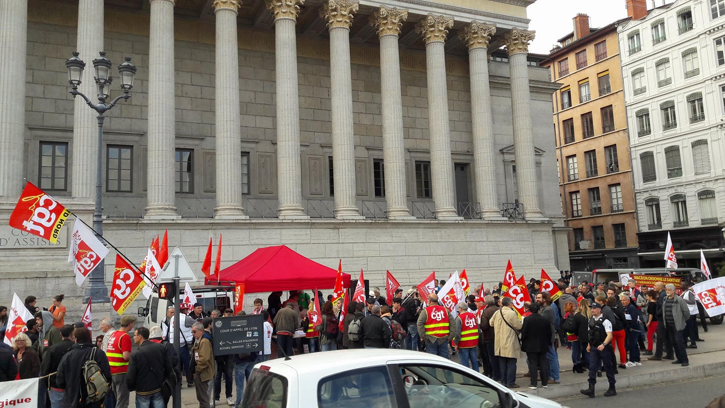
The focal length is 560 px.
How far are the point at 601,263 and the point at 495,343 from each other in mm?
42010

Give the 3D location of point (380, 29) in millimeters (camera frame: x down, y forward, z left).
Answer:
(-8767, 28359, -901)

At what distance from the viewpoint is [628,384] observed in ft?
41.3

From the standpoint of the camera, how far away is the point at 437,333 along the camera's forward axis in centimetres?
1286

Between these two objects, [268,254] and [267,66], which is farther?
[267,66]

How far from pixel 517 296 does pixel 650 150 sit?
3698 cm

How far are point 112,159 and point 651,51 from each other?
41.3 metres

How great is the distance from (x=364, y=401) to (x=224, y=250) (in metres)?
18.9

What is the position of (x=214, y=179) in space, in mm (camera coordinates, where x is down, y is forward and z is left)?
(-1217, 28047, 7365)

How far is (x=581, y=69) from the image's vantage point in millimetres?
52812

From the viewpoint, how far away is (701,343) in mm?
18031

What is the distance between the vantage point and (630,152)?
47438 millimetres

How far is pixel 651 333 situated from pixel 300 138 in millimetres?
19605

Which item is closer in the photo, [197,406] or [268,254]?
[197,406]

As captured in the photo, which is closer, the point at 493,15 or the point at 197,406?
the point at 197,406

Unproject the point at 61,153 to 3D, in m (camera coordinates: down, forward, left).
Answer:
(-2.26, 25.36, 13.56)

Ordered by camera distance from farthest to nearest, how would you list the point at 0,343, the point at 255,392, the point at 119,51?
the point at 119,51 > the point at 0,343 > the point at 255,392

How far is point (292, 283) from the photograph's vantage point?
50.6 feet

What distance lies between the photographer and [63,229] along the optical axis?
20.0 m

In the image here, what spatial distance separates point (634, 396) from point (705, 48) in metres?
38.5

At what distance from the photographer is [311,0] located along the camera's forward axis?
2727cm

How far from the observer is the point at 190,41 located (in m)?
28.5

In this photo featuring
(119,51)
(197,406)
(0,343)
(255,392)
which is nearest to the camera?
(255,392)
